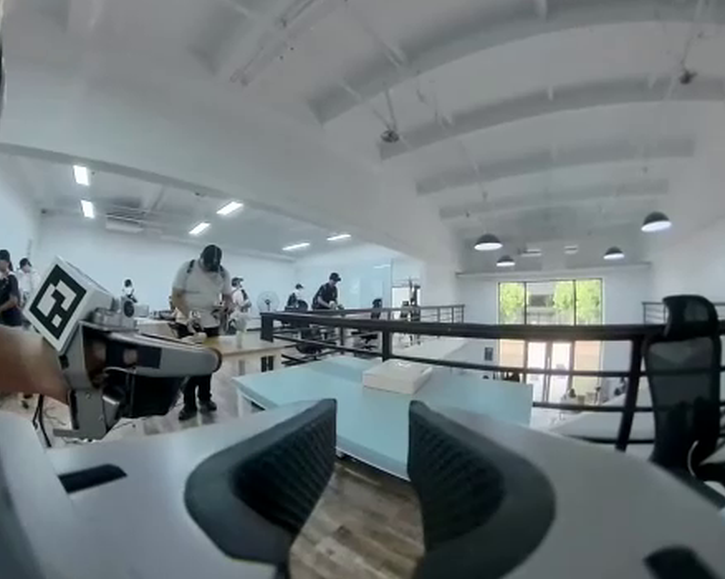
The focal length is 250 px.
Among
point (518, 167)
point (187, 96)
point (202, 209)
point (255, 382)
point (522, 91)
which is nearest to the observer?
point (255, 382)

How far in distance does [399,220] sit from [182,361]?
502.0cm

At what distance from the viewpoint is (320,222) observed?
10.816ft

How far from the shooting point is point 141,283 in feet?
17.230

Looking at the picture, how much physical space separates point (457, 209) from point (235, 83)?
565.1 centimetres

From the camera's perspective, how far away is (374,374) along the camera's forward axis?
1.080 meters

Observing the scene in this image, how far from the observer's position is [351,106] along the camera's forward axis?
2680 mm

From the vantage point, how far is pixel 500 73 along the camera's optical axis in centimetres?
220.4

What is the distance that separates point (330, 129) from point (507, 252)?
5558 mm

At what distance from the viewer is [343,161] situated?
3619 mm

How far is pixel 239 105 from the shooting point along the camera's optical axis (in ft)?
7.346

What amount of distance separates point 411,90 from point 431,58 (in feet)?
2.357

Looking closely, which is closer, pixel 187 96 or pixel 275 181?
pixel 187 96

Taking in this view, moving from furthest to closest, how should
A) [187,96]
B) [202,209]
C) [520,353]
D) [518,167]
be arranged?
[520,353], [202,209], [518,167], [187,96]

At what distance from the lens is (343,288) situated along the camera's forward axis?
628.6 cm

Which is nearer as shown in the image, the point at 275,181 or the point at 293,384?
the point at 293,384

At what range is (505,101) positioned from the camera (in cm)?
268.5

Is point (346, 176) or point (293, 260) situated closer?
point (346, 176)

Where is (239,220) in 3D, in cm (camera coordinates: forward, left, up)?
(603.8, 322.4, 178.2)

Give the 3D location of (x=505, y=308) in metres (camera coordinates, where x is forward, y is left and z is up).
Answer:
(6.258, -3.890, -0.533)

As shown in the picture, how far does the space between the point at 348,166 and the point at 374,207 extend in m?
0.866

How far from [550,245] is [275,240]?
23.646 ft

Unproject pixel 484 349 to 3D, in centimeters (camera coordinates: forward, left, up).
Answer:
(819.7, -427.5, -214.7)
